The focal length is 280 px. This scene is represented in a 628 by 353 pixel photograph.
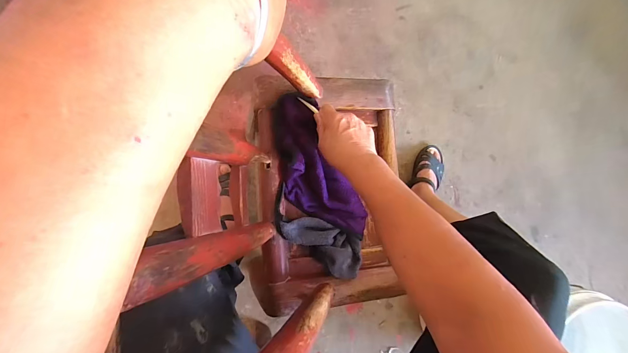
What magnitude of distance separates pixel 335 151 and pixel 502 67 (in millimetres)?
843

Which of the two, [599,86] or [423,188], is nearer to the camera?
[423,188]

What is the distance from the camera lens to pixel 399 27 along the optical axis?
866 mm

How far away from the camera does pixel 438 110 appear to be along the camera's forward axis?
87.2 centimetres

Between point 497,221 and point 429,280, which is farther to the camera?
point 497,221

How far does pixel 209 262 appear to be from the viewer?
210mm

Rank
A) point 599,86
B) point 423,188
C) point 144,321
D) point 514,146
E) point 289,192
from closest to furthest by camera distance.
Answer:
point 144,321 → point 289,192 → point 423,188 → point 514,146 → point 599,86

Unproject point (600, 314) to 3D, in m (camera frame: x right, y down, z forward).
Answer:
(0.585, 0.282, 0.576)

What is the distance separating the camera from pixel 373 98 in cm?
50.0

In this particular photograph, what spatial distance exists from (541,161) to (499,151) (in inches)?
4.97

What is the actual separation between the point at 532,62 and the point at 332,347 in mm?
1110

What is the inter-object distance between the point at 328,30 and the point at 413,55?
0.892 ft

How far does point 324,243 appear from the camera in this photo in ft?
1.48

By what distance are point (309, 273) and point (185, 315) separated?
9.45 inches

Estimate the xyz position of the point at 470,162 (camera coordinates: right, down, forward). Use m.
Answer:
(0.492, -0.043, 0.891)

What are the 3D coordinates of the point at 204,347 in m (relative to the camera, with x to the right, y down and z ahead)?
(-0.105, 0.164, 0.270)

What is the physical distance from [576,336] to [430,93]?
69.7cm

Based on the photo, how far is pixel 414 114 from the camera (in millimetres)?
861

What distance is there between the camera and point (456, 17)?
0.91m

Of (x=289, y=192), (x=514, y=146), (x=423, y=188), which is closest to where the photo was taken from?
(x=289, y=192)

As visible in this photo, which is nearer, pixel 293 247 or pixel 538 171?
pixel 293 247

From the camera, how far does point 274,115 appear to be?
459mm

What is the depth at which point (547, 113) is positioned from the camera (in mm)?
841
